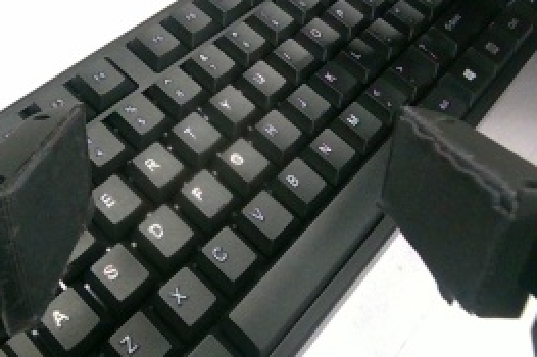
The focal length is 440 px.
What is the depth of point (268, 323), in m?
0.132
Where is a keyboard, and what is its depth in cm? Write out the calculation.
Location: (241, 96)
Opposite edges: (128, 33), (315, 329)
Apparent span = √((315 − 128)² + (329 − 33)²) = 350 px
Real span ≈ 13.1 cm
Distance = focal length × real span / apparent span = 440 × 13.1 / 350 = 16.5 cm
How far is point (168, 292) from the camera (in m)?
0.132
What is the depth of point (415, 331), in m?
0.153
